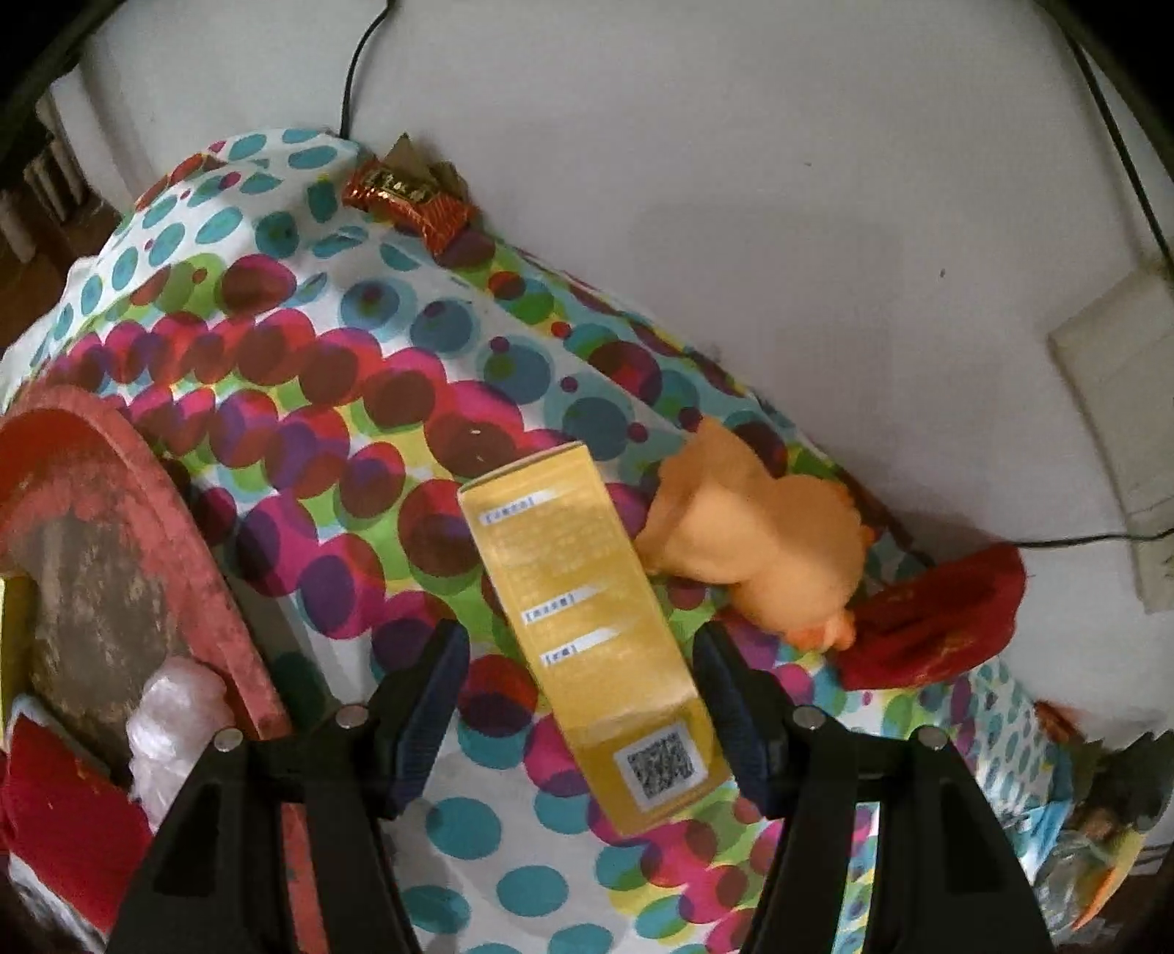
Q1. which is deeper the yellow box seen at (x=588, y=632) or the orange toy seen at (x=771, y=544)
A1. orange toy

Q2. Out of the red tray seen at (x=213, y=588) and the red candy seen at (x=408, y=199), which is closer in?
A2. red tray

